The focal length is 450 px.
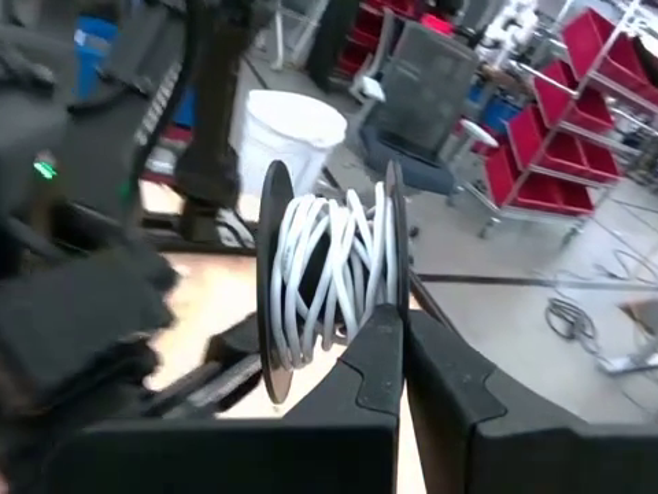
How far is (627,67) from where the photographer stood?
2704 millimetres

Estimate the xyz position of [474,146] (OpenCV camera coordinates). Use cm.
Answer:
(114.2, -78.5, 338.6)

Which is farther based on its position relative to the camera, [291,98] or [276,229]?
[291,98]

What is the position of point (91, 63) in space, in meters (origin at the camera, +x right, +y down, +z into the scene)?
(-0.883, -0.683, 1.716)

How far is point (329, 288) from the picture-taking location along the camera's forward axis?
4.34 inches

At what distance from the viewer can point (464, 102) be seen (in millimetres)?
2376

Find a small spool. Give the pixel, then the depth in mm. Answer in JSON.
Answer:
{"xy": [325, 280], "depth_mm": 110}

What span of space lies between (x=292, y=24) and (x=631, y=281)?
13.642 ft

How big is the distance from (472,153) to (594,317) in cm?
150.5

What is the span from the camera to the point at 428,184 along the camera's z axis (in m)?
2.19

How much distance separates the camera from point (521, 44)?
10.268ft

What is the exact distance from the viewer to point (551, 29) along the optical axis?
303.8 cm

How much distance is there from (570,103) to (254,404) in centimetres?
292.5

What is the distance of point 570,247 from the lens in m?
3.73

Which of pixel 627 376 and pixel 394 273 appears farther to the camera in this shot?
pixel 627 376

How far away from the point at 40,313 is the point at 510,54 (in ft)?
11.92

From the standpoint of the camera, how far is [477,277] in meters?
2.66

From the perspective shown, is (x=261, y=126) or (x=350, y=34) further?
(x=350, y=34)
